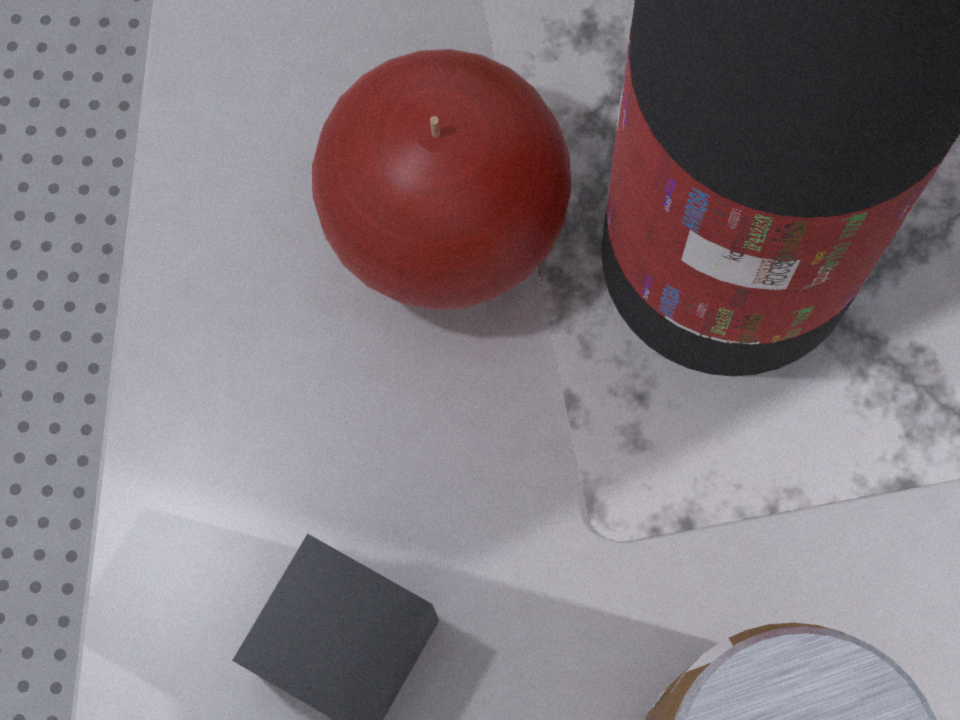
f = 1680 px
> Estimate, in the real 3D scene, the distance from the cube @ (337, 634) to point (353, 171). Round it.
14 cm.
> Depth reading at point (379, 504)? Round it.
56 cm.
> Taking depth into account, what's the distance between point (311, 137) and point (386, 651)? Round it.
19 cm.
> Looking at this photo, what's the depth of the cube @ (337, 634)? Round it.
50 cm.
